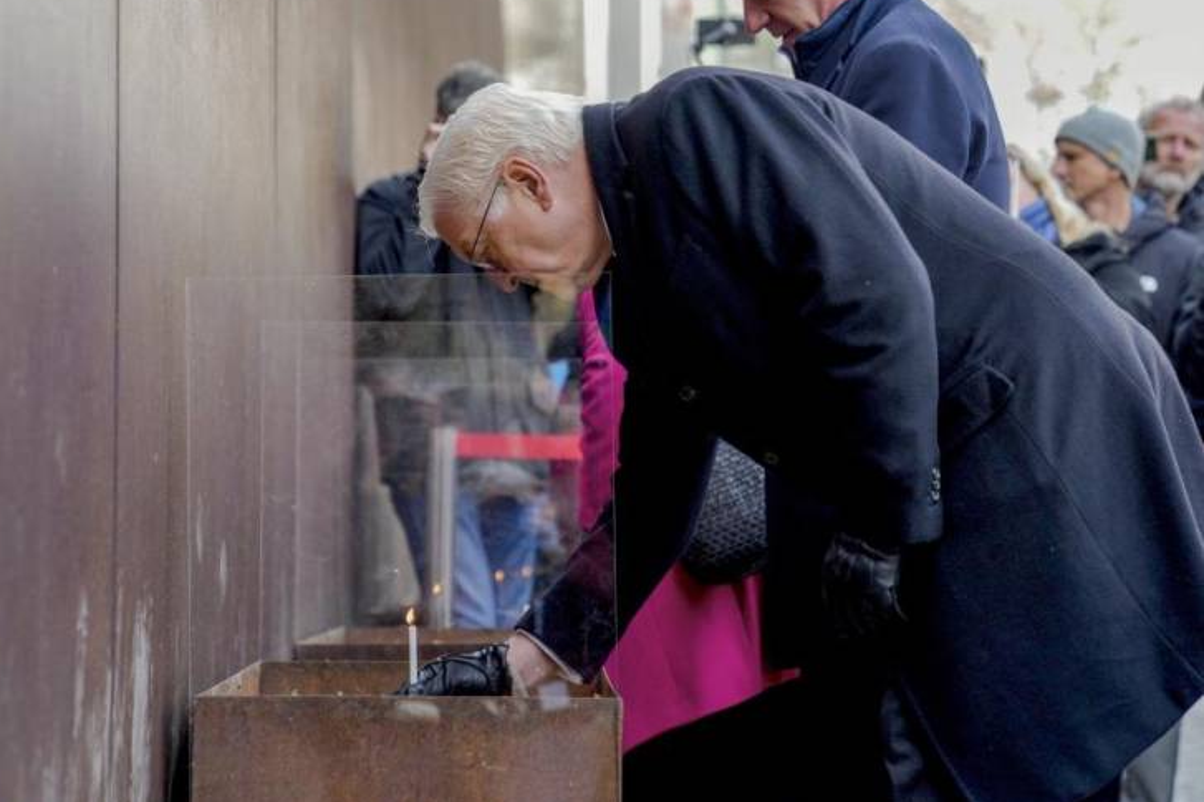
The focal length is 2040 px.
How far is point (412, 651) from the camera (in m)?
3.417
